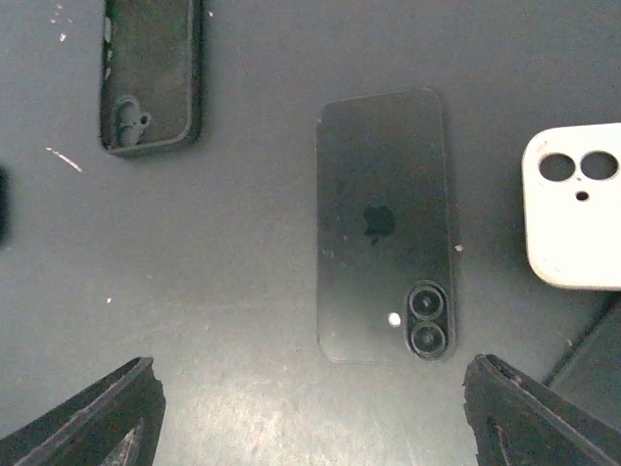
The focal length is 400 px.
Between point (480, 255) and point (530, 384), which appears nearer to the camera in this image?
point (530, 384)

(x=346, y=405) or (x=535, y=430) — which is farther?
(x=346, y=405)

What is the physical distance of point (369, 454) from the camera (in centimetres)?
20.6

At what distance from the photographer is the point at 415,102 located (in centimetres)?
22.4

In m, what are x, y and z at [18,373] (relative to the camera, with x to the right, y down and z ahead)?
(-0.209, 0.101, 0.278)

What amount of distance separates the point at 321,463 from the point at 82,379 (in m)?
0.169

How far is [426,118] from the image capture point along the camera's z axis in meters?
0.221

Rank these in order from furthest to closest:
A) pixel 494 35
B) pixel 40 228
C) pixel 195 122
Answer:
pixel 40 228 → pixel 195 122 → pixel 494 35

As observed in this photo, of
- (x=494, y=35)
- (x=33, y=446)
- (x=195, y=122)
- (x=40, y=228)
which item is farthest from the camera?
(x=40, y=228)

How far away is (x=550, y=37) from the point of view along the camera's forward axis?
0.690 feet

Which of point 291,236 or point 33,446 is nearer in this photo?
point 33,446

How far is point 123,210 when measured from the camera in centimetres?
27.1

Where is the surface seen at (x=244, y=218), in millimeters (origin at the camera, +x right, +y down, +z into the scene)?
(-40, -9, 245)

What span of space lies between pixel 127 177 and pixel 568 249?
0.266 meters

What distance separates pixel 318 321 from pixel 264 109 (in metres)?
0.134

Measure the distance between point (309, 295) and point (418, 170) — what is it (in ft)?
0.299

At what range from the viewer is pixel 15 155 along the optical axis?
30.8 cm

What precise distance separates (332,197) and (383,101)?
62 mm

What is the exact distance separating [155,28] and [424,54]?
0.188 m

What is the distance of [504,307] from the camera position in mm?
198

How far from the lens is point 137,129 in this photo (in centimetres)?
27.6

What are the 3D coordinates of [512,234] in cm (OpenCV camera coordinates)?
(10.1, 0.1, 20.2)

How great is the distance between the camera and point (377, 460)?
0.204 metres
